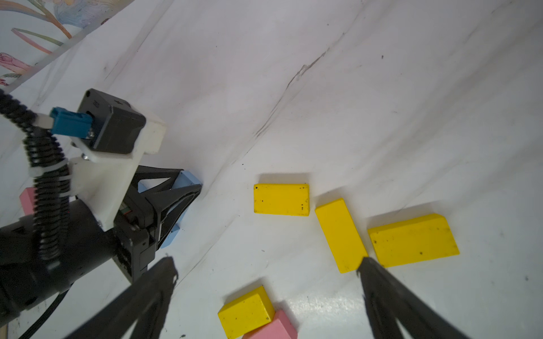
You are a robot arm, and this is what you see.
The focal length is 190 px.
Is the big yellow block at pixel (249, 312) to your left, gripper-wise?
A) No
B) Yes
B)

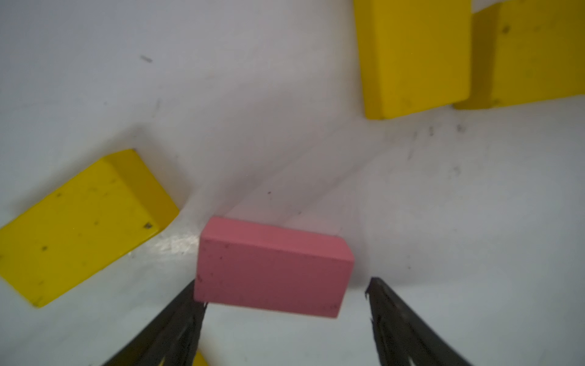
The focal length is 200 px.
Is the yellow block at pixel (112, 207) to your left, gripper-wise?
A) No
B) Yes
B)

